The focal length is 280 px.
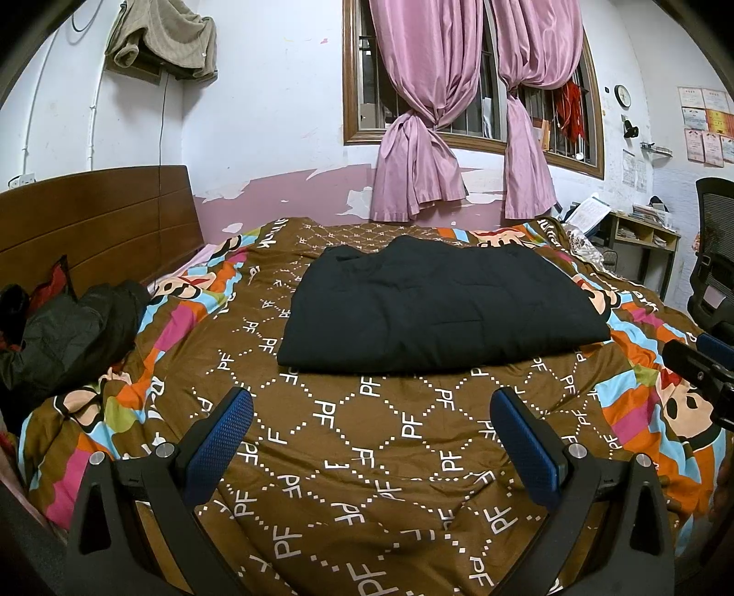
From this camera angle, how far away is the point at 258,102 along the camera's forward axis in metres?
1.077

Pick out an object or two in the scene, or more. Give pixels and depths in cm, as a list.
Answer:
- folded black padded jacket [436,307]: 35.6 cm

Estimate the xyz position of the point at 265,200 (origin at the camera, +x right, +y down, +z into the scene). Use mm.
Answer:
(-530, -565, 1316)

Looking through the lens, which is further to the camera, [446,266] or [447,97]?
[447,97]

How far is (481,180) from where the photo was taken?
1.322 meters

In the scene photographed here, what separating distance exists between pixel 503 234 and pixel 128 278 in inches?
63.34

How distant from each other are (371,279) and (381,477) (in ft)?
0.869

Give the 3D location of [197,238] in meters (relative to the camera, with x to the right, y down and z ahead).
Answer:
(-0.909, -0.376, 1.271)

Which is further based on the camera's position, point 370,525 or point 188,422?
point 188,422

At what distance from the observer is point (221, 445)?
0.248 feet

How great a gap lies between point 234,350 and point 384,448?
25.9cm

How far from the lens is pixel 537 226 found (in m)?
1.243

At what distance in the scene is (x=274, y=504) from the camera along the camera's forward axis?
202mm

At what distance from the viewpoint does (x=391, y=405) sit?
1.098 ft

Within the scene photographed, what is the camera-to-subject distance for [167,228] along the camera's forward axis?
0.989 meters

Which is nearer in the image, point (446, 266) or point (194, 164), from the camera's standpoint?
point (446, 266)

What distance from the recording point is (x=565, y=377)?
35.4cm

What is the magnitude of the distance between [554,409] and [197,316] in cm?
74.3
